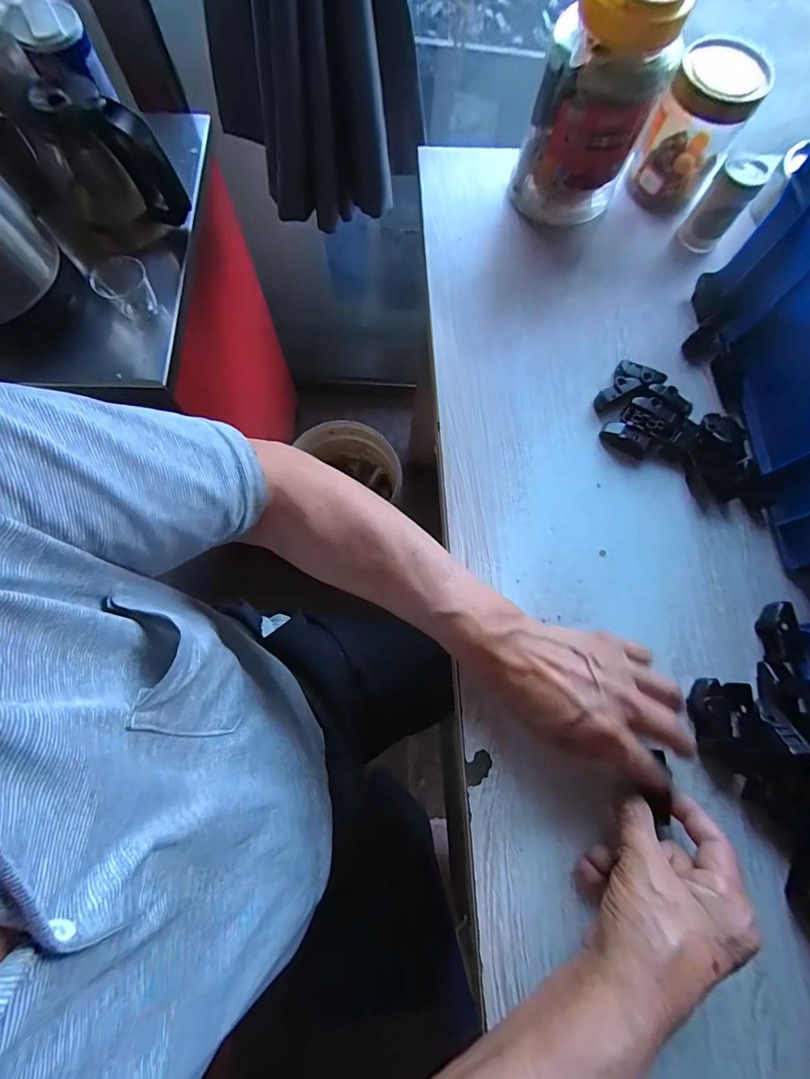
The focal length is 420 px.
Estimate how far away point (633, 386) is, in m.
0.403
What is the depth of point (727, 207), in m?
0.421
